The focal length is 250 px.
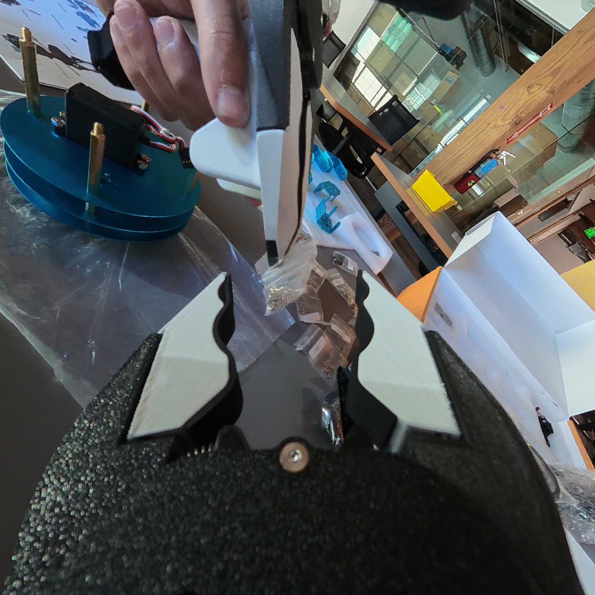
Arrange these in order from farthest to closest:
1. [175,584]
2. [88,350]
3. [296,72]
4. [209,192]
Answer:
[209,192]
[88,350]
[296,72]
[175,584]

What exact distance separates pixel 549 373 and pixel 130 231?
68.4 cm

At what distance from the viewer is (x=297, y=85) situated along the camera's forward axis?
11.8 centimetres

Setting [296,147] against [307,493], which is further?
[296,147]

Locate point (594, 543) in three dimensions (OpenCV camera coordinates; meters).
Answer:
(0.262, 0.217, 0.220)

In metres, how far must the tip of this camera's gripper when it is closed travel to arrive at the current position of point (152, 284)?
0.122

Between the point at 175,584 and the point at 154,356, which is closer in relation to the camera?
the point at 175,584

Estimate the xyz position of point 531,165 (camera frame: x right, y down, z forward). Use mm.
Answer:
(3329, -1873, 3554)

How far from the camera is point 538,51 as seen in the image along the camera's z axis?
3270 mm

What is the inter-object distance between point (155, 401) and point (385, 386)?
63 millimetres

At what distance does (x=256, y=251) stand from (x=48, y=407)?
21.6 cm

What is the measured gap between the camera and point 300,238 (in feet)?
1.212

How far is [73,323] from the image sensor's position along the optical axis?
15.3cm

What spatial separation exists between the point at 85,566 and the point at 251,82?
0.162m

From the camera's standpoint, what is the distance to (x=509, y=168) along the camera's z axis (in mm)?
3565

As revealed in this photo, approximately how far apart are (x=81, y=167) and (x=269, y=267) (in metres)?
0.148

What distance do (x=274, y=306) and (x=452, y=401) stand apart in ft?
0.347

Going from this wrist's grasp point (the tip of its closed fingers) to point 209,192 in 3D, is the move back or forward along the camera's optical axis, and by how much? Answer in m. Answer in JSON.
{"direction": "forward", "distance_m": 0.150}

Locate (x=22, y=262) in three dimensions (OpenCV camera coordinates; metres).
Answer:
(-0.170, -0.022, 0.154)

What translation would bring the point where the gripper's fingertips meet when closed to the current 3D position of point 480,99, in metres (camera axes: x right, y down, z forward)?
(2.651, -2.850, 3.462)

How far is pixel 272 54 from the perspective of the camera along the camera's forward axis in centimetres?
9.9

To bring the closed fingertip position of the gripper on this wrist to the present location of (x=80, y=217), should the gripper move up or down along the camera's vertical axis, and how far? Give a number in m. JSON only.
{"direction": "up", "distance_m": 0.038}

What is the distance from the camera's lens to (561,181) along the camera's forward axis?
437.2cm

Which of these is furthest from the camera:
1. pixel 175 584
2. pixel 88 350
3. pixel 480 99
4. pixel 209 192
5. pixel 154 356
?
pixel 480 99

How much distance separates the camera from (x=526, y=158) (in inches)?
134.91

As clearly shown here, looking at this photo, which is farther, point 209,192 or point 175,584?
point 209,192

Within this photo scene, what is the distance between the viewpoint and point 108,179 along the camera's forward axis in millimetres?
175
